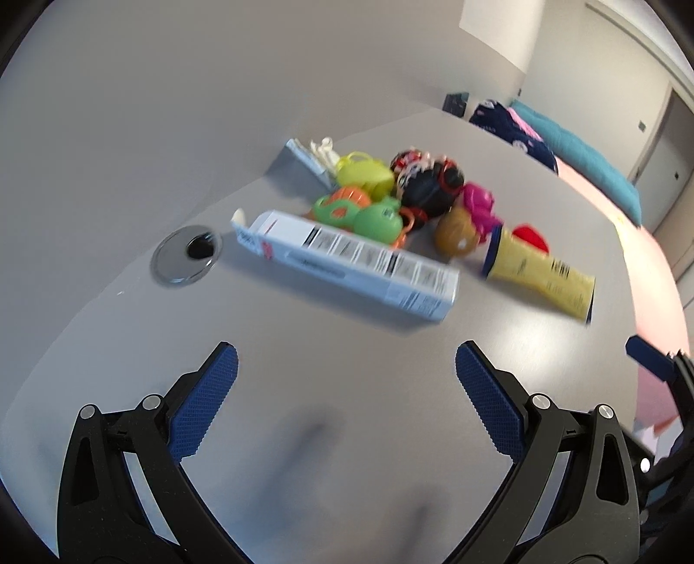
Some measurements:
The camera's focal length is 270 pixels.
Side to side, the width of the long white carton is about 3 cm.
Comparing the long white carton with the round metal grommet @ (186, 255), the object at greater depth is the round metal grommet.
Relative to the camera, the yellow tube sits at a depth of 19 cm.
